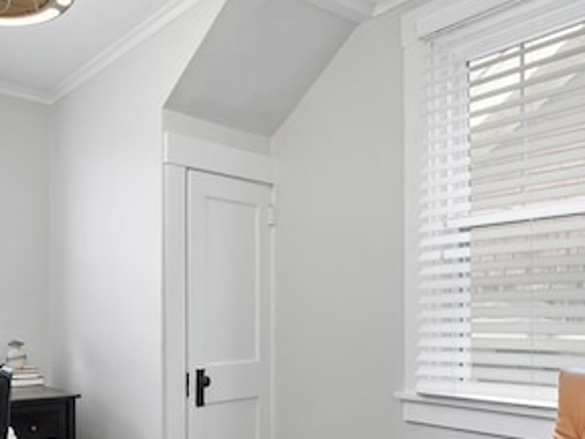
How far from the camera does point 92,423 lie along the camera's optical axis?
3.23 meters

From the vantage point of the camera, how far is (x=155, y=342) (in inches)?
112

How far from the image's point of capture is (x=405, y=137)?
290 centimetres

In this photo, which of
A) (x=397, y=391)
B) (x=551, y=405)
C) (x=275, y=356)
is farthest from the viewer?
(x=275, y=356)

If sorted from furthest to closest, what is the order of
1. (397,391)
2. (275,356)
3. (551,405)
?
(275,356) > (397,391) > (551,405)

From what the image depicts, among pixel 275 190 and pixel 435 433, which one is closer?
pixel 435 433

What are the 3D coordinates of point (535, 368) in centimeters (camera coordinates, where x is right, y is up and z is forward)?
(92, -59, 246)

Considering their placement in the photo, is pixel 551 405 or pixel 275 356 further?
pixel 275 356

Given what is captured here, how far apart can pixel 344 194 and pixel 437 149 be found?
0.50m

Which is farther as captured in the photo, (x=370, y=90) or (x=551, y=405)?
(x=370, y=90)

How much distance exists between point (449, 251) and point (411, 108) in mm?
672

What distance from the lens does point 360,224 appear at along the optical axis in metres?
3.02

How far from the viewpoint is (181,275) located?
2923 mm

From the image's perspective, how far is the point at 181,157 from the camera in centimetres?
299

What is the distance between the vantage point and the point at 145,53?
3.15m

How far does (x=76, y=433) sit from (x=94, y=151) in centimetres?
166

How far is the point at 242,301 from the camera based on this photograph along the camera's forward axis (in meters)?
3.24

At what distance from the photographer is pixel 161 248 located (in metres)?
2.88

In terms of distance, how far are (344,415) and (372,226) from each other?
3.07ft

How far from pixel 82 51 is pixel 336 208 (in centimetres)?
168

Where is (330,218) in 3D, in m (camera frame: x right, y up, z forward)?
(0.17, -0.01, 3.14)

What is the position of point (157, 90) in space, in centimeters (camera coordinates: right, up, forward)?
(-69, 64, 303)

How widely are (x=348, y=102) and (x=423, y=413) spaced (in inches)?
60.4
